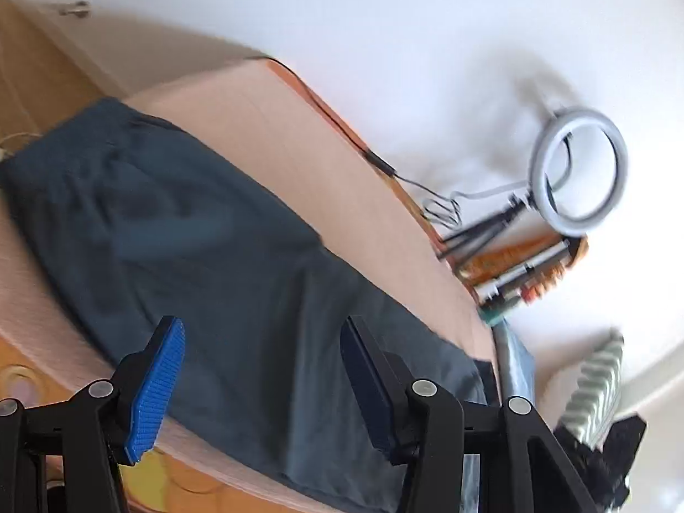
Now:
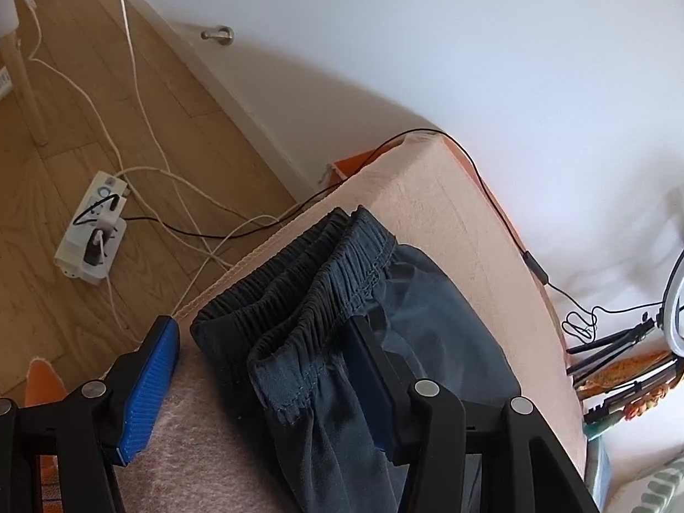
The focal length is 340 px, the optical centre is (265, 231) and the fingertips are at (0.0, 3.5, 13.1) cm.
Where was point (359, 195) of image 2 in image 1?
[143, 100]
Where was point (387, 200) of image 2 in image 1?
[169, 100]
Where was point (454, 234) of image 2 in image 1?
[250, 125]
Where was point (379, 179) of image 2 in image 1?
[171, 88]
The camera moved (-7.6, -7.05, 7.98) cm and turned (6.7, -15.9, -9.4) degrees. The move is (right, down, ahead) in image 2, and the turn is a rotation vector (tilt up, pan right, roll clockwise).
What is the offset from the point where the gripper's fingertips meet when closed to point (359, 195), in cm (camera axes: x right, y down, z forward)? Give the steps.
In image 1: (143, 100)
Lens distortion: too large to triangulate
Depth by eye: about 22.9 cm
Right of the camera: about 6.5 cm
Down from the camera: about -2.5 cm
Offset = (right, down, depth) - fingertips = (6.5, -2.5, 22.9) - (0.0, 3.5, 13.1) = (6.5, -6.0, 9.8) cm
Between the fingers? no
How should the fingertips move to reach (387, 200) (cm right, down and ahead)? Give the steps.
In image 1: (169, 100)
Lens distortion: too large to triangulate
Depth by eye: about 23.6 cm
Right of the camera: about 8.8 cm
Down from the camera: about -2.3 cm
Offset = (right, down, depth) - fingertips = (8.8, -2.3, 23.6) - (0.0, 3.5, 13.1) = (8.8, -5.8, 10.5) cm
Between the fingers? no
